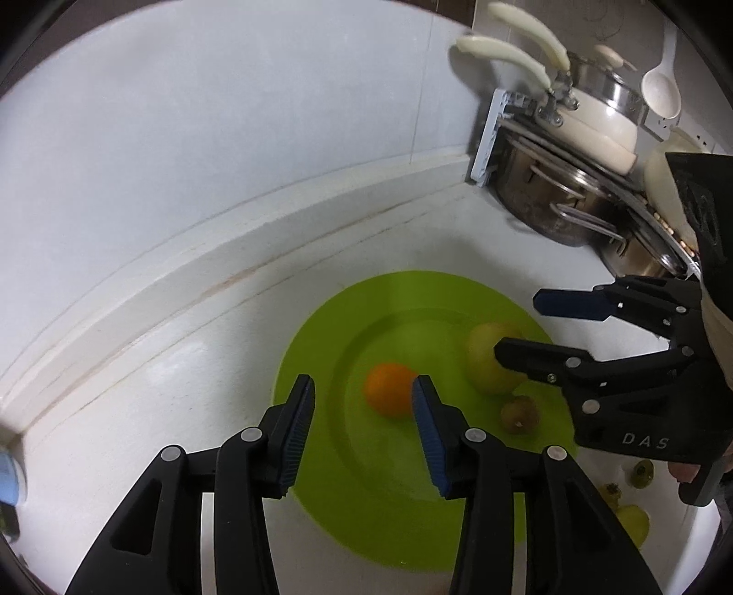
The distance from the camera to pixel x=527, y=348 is 12.1 cm.
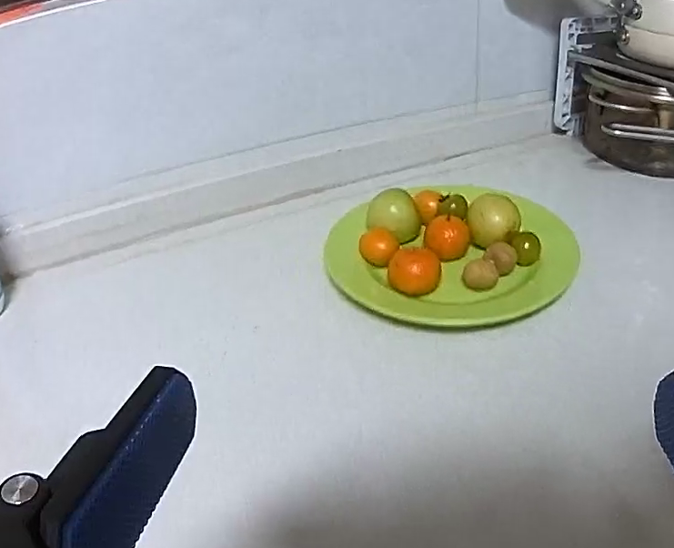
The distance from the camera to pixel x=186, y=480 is 32.0 cm.
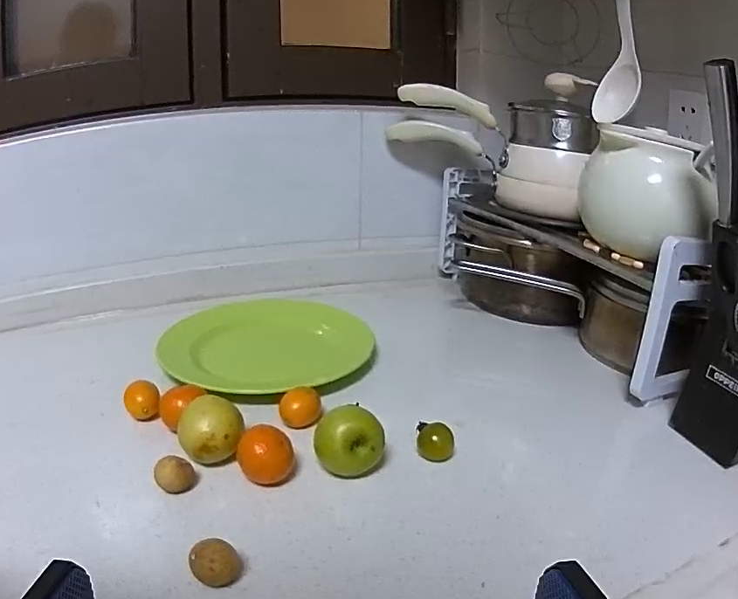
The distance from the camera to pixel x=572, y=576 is 9.2 cm.
